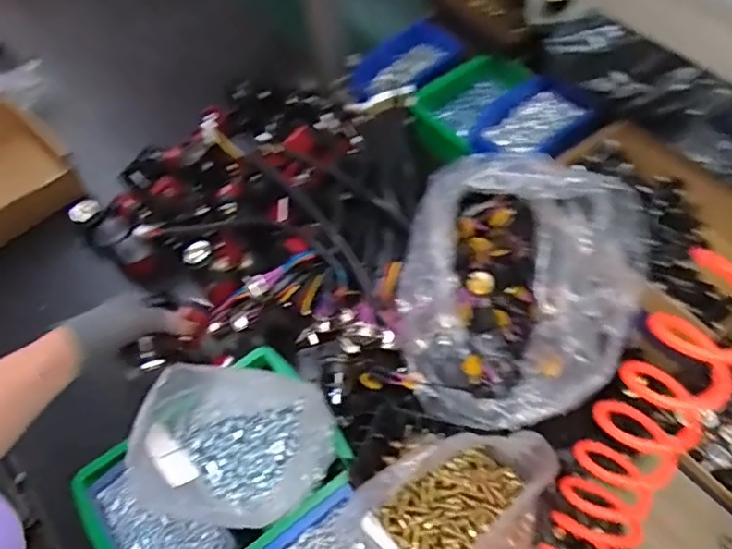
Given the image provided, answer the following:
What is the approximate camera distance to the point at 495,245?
2.146 ft

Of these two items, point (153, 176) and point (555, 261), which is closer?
point (555, 261)

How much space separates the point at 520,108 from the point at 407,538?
564 mm

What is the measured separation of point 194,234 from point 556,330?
46.8 cm

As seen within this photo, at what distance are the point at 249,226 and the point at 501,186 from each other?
315mm

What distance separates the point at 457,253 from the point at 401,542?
297 millimetres

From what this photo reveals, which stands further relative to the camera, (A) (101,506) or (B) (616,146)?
(B) (616,146)

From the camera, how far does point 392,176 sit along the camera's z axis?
30.73 inches

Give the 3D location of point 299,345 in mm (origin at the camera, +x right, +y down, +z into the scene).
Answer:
(-80, 85, 714)

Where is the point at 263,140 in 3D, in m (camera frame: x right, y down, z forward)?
(-0.137, -0.179, 0.793)

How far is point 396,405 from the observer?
64.3 centimetres

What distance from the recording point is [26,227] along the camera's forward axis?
842 mm

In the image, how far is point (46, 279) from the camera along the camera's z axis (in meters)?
0.865

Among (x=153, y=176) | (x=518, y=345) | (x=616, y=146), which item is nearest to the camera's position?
(x=518, y=345)

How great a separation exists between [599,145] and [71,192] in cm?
72.1

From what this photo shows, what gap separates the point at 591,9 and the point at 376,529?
77.0cm

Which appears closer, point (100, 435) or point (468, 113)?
point (100, 435)

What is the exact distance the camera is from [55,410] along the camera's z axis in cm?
67.3

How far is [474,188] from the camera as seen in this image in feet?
2.036

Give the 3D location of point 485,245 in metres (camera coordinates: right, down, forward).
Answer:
(0.133, -0.032, 0.654)

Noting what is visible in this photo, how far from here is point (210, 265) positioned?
76.2 cm

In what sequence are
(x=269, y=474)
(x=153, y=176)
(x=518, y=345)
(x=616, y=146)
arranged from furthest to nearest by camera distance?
(x=153, y=176) → (x=616, y=146) → (x=518, y=345) → (x=269, y=474)

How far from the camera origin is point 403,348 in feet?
2.176
